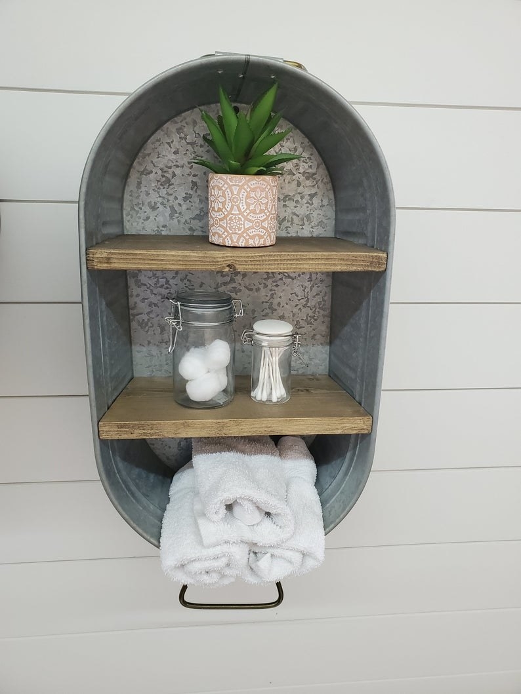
- What length does the wire bail clasp at column 174, row 324 have?
A: 1.2 inches B: 2.7 inches C: 5.7 inches
- B
- What length does the small glass jar at column 203, row 347 have?
A: 3.3 inches B: 5.5 inches
- B
- I'm curious how wide the white terry towel at column 305, row 521 is.
A: 1.6 inches B: 7.3 inches C: 3.4 inches D: 0.8 inches
- C
